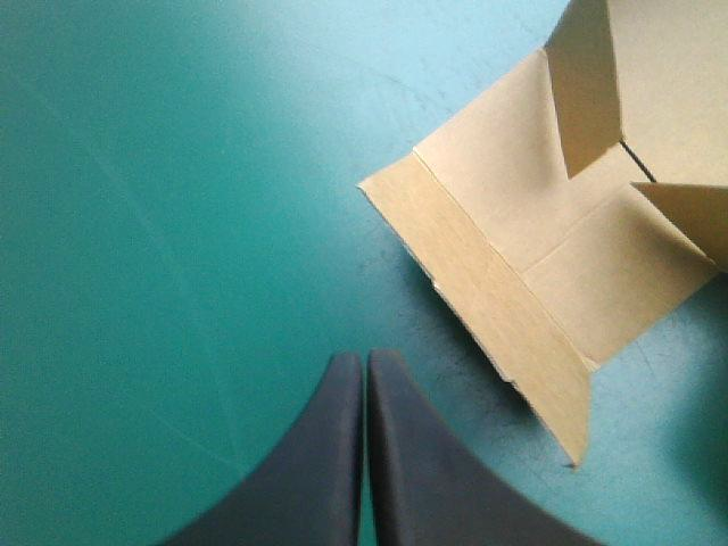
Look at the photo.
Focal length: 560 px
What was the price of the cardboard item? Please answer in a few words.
The photo cannot show that.

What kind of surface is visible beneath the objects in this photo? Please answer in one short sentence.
The objects are on a smooth, blue-green surface with some faint lines.

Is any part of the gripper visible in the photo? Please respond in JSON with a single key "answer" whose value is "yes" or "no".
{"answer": "yes"}

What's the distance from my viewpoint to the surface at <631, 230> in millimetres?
358

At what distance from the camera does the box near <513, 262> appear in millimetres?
361

